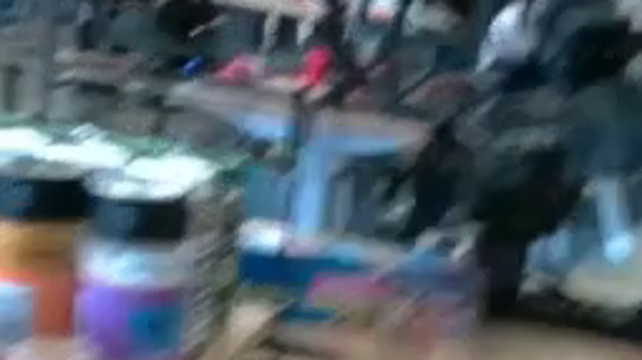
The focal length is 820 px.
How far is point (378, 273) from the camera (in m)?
0.670
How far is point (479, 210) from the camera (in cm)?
73.6
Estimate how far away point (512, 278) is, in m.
0.746
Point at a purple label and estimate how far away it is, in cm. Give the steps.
Location: (129, 318)
Opposite edges: (83, 333), (181, 337)
Apparent size = √((181 - 83)² + (337 - 333)²) = 98 px
Physical size ≈ 4.3 cm
Distance from the camera = focal length · physical size / apparent size = 820 · 4.3 / 98 = 36.0 cm
